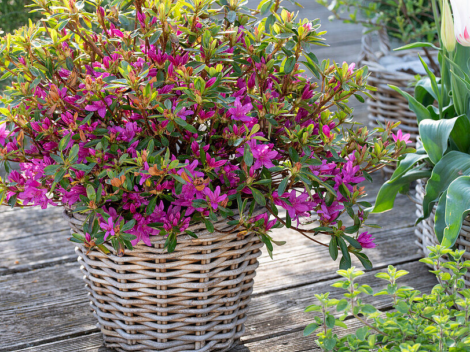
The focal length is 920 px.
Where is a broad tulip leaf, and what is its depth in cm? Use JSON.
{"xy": [446, 176], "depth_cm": 144.5}
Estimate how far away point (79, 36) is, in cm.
133.3
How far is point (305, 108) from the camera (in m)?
1.32
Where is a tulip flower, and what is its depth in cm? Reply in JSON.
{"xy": [465, 13], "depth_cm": 123.4}
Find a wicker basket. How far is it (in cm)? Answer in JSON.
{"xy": [173, 295], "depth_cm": 133.9}
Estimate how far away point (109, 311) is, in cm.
140.2
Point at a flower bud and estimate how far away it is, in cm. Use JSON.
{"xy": [447, 26], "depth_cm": 134.2}
